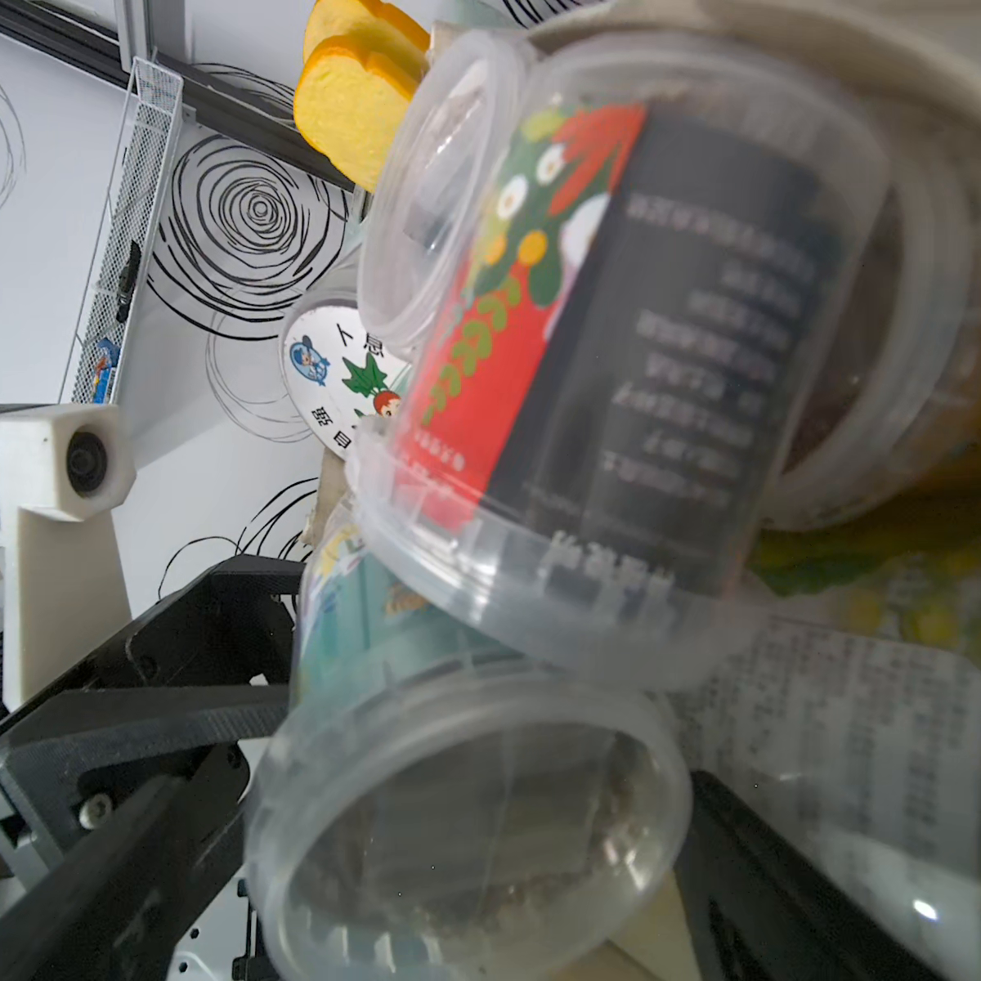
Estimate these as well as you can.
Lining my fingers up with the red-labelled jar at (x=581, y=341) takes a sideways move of 1.7 cm to the right.
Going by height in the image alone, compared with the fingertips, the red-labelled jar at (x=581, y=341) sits higher.
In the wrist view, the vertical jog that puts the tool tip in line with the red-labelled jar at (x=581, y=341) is 7.4 cm up.
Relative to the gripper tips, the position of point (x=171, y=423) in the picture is higher.
